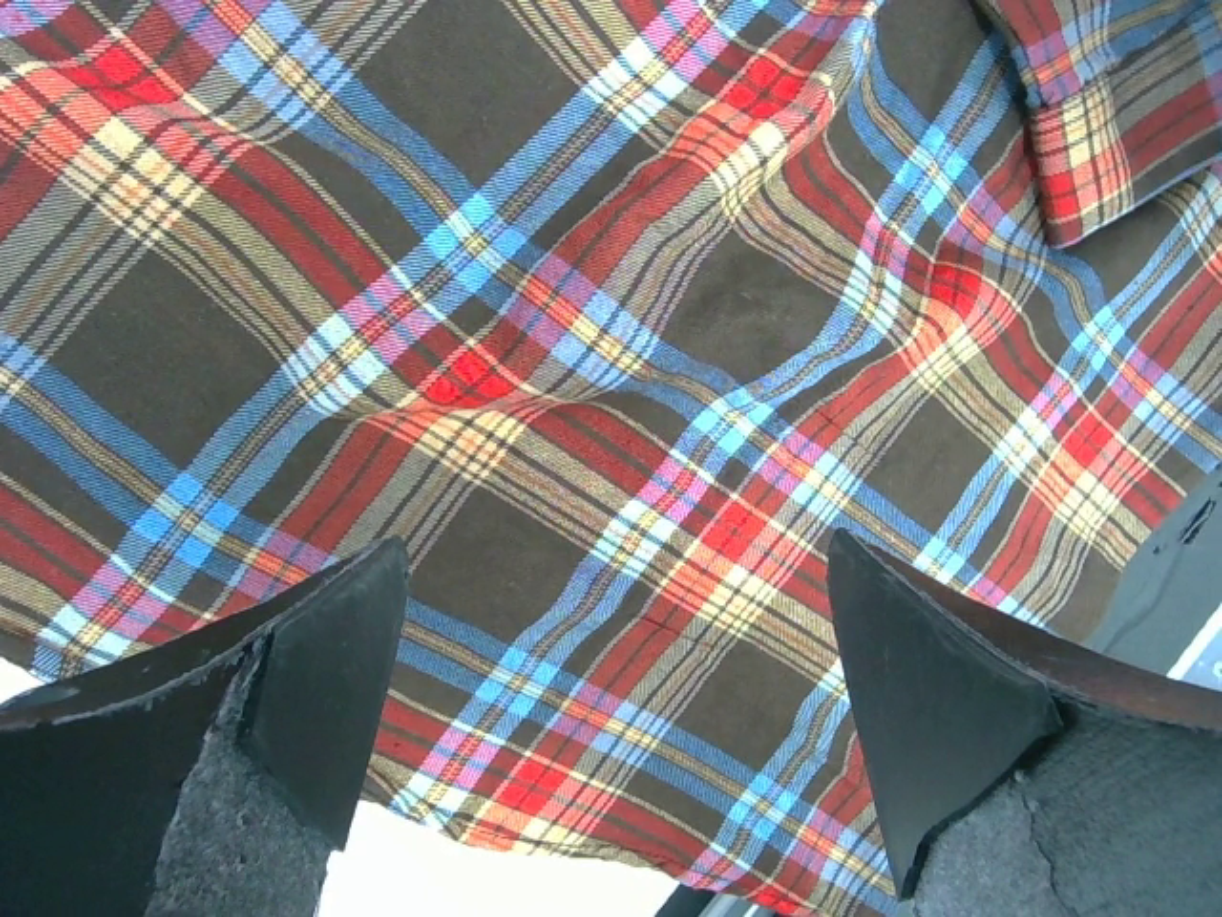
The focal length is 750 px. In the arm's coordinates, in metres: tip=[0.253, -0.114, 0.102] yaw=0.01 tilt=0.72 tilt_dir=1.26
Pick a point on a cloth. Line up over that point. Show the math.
Cloth: pixel (604, 300)
Spot straight below the gripper: (536, 463)
Gap right in the picture ≈ 0.015 m
Gap up in the picture ≈ 0.050 m
Picture right, in the arm's axes = (cos(yaw), sin(yaw)) = (cos(0.01), sin(0.01)) = (1.000, 0.010)
Picture up, in the arm's axes = (-sin(yaw), cos(yaw)) = (-0.010, 1.000)
Move = gap right * picture right + gap up * picture up = 0.015 * (1.000, 0.010) + 0.050 * (-0.010, 1.000) = (0.014, 0.050) m
Goal = tip + move = (0.253, -0.114) + (0.014, 0.050) = (0.267, -0.064) m
Length of the move = sqrt(0.014^2 + 0.050^2) = 0.052 m
Lined up before moving (within 0.02 m)? 0.052 >= 0.02, so no
